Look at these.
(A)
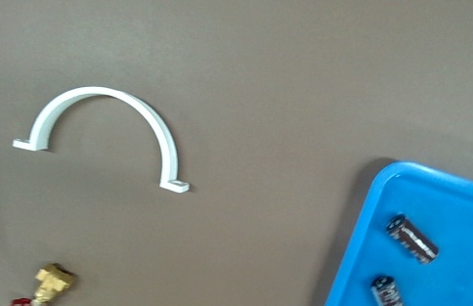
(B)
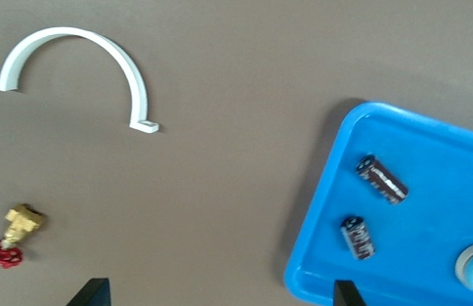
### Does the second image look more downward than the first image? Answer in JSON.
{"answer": "yes"}

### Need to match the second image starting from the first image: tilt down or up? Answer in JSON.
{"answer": "down"}

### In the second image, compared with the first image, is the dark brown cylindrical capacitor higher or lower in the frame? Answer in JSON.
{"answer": "higher"}

